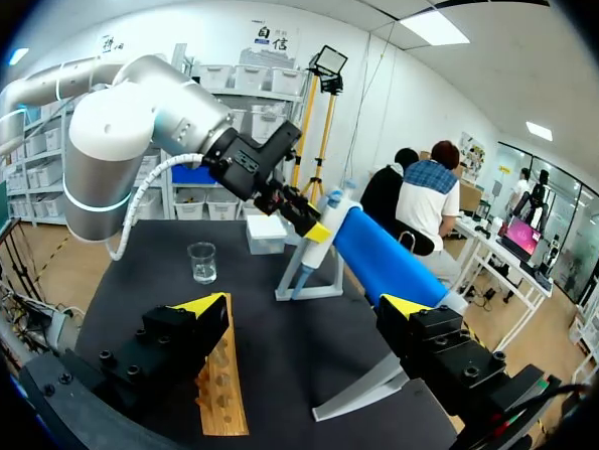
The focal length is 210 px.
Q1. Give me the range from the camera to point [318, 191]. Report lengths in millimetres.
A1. 2664 mm

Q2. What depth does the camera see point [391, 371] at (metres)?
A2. 0.159 m

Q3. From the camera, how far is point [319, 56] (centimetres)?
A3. 124.9 cm

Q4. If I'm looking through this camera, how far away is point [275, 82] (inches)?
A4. 59.1 in

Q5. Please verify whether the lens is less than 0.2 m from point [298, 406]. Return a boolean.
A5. False

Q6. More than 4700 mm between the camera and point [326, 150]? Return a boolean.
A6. False

